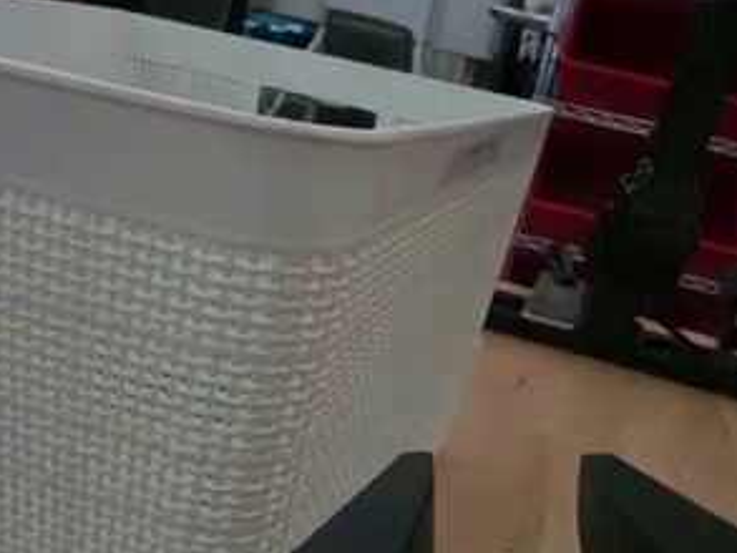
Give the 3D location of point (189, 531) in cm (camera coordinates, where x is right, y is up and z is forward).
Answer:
(-4.1, -5.9, 18.7)

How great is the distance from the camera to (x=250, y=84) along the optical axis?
1.746 feet

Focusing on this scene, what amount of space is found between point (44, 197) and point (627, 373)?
61.5cm

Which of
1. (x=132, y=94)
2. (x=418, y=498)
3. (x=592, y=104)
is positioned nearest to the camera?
(x=418, y=498)

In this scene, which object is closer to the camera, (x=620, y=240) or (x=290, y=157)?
(x=290, y=157)

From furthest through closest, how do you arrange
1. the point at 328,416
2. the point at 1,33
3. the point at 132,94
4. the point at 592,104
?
the point at 592,104 > the point at 1,33 > the point at 328,416 > the point at 132,94

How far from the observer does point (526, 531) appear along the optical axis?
433 mm

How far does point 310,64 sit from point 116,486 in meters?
0.378

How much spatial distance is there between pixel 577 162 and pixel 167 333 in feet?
7.206

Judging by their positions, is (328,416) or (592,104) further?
(592,104)

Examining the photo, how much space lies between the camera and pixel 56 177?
0.168m

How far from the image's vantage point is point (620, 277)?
2.410ft

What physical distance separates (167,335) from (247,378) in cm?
1.9

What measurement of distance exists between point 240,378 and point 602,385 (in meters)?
0.543

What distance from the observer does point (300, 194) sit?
0.527ft

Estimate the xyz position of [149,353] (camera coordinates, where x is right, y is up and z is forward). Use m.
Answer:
(-0.046, -0.017, 0.176)

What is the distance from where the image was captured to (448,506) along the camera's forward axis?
44.6cm

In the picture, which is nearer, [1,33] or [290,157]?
[290,157]

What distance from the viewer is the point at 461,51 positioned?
181.45 inches

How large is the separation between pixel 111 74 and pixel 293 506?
420 mm

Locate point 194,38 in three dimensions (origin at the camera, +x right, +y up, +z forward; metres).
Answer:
(-0.107, 0.147, 0.536)

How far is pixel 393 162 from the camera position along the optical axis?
0.184 metres

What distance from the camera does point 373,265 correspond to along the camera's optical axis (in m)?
0.196
